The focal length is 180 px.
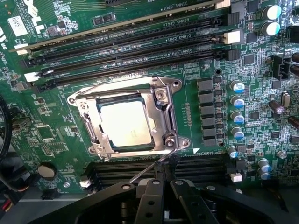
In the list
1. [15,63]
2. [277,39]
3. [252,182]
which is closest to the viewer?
[277,39]

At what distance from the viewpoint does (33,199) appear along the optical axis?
23.2 centimetres

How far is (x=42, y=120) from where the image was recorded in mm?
182

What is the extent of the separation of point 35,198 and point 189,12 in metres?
0.27

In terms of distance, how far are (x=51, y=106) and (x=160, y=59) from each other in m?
0.11

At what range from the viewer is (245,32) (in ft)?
0.40

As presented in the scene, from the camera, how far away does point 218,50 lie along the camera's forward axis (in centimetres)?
12.1

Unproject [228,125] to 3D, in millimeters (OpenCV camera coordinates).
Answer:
(67, 10, 155)

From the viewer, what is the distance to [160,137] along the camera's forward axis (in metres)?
0.16

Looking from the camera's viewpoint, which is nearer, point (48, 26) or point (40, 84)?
point (48, 26)

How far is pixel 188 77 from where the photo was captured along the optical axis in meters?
0.14

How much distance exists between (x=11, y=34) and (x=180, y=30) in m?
0.14

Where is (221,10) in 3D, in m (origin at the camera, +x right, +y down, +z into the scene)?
(0.047, -0.067, 0.118)

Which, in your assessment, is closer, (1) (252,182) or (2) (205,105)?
(2) (205,105)

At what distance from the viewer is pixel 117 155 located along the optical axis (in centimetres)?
18.6

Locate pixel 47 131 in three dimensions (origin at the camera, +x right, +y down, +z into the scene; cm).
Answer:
(-10.5, 1.8, 18.8)

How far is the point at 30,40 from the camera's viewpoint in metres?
0.15

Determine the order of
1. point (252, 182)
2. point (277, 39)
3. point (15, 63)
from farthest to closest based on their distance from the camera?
point (252, 182), point (15, 63), point (277, 39)

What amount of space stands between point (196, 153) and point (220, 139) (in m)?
0.03

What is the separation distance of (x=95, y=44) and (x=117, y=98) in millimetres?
45

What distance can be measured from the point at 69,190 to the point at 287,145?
0.780 ft

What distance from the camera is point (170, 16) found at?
124 millimetres
